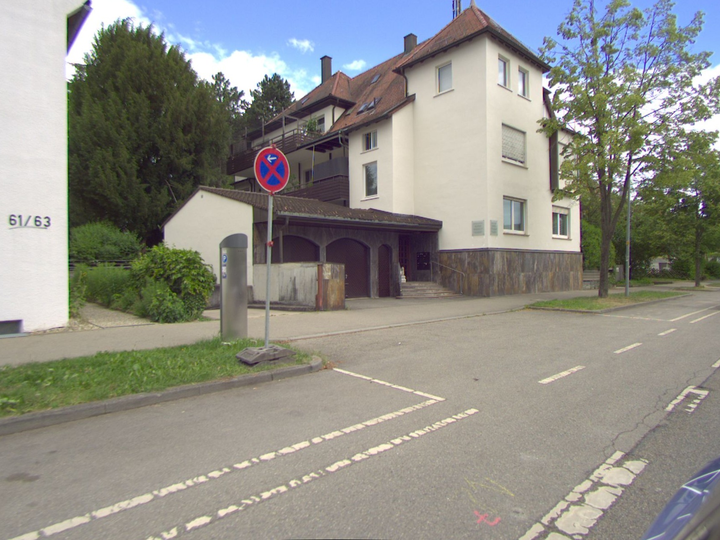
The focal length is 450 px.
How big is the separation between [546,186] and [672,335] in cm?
1367

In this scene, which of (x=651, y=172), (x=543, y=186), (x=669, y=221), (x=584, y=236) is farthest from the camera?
(x=669, y=221)

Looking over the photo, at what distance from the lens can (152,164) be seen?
1007 inches

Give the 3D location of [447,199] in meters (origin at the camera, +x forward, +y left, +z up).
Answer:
(20.44, -3.97, 3.08)

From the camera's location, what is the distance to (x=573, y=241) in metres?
24.6

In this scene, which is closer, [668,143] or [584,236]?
[668,143]

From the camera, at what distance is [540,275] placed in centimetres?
2170

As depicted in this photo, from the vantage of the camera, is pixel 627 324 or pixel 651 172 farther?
pixel 651 172

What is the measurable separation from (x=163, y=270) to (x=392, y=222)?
32.1 feet

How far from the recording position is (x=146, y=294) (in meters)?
10.3

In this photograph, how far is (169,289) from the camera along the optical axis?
10.3 m

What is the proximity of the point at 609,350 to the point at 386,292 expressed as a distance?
42.5 ft

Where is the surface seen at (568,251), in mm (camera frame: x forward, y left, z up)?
(23913, -10865, 932)

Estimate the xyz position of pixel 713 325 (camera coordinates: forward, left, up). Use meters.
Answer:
(11.84, -8.96, -1.34)

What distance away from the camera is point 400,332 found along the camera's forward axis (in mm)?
9999

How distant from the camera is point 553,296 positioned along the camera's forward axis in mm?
19811

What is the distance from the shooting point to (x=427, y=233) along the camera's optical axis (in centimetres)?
2120

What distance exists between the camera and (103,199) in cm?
2353

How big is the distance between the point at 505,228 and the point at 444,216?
104 inches

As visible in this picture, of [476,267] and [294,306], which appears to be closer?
[294,306]

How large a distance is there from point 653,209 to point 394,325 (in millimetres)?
28951

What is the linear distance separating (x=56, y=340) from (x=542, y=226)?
67.7ft

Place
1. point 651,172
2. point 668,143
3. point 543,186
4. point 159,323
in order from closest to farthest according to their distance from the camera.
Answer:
point 159,323
point 668,143
point 651,172
point 543,186
